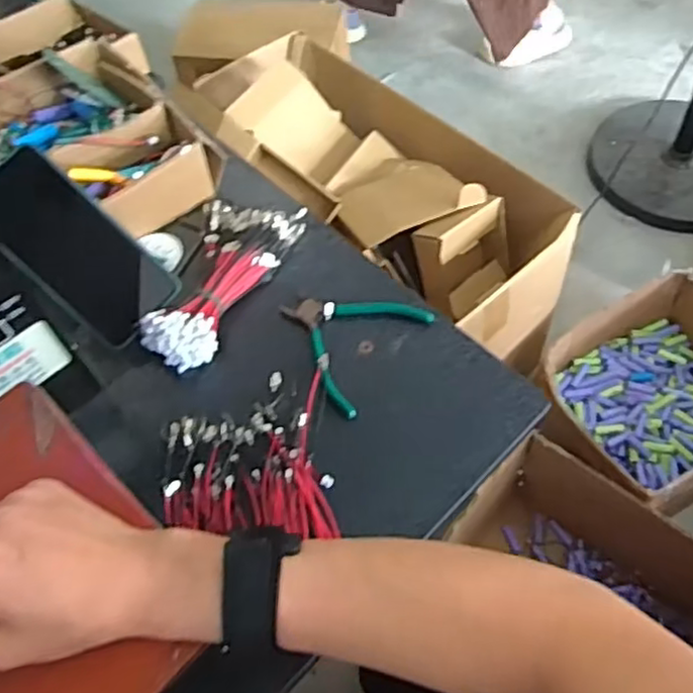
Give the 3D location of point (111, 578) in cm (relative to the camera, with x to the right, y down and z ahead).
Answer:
(-10.7, 10.5, 33.1)

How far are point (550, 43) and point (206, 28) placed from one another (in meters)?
1.095

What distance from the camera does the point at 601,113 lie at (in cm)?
182.3

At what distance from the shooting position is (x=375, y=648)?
33.6cm

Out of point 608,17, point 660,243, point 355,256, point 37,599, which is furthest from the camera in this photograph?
point 608,17

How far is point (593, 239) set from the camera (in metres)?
1.688

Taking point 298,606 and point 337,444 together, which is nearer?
point 298,606

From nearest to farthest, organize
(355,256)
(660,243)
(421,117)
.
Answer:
(355,256)
(421,117)
(660,243)

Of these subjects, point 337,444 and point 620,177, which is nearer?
point 337,444

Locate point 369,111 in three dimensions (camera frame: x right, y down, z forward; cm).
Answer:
(4.6, -45.9, 130.1)

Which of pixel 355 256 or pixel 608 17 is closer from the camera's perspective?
pixel 355 256

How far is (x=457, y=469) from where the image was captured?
52.7cm

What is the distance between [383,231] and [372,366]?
52.1cm

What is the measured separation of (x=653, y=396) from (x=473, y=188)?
1.750ft

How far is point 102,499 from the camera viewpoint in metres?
0.404

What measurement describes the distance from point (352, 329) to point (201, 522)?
191 millimetres

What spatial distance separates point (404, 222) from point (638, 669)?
822 millimetres

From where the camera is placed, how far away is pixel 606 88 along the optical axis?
200.7cm

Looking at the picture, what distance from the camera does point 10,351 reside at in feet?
1.572

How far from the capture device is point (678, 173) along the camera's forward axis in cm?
176.2

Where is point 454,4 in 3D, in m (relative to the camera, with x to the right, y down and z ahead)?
(0.398, -1.262, 2.412)

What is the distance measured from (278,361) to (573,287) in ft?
3.164

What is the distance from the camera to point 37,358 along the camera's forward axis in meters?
0.499
